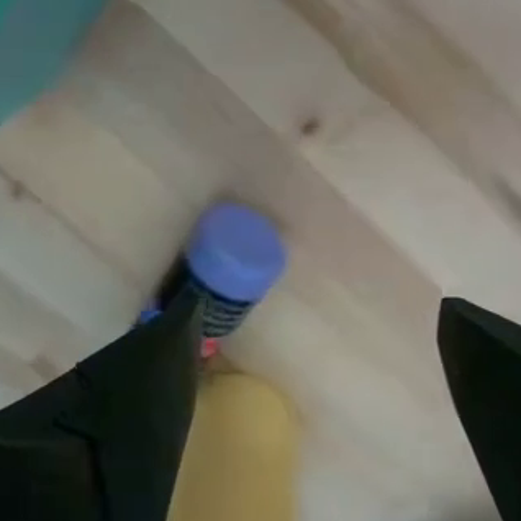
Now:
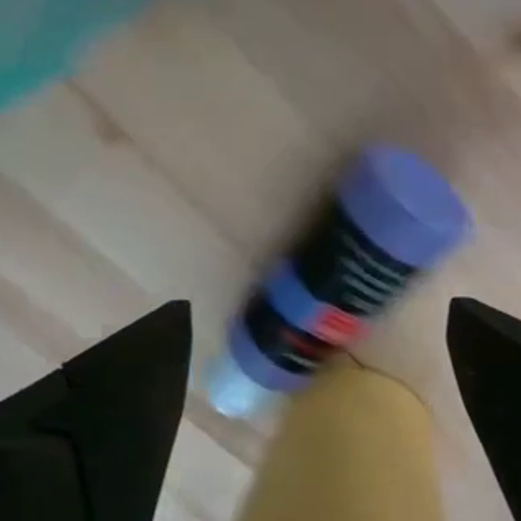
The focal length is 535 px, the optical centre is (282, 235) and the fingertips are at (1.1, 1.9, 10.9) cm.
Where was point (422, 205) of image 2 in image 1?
[248, 257]
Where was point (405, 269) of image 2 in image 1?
[243, 303]
